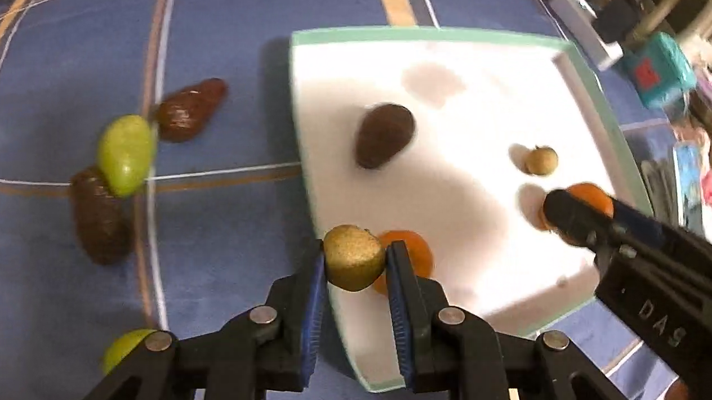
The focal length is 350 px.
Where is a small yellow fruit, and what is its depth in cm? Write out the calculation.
Position in the image: (354, 253)
Opposite edges: (325, 261), (385, 253)
Size in pixels = √((385 - 325)² + (261 - 253)²) = 61 px
Actual size ≈ 2.0 cm
Depth = focal length · actual size / size in pixels = 350 · 2.0 / 61 = 11.5 cm
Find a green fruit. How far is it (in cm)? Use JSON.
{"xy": [125, 151], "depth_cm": 17.1}
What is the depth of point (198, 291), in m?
0.177
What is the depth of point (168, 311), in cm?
16.7
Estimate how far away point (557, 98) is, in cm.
29.7
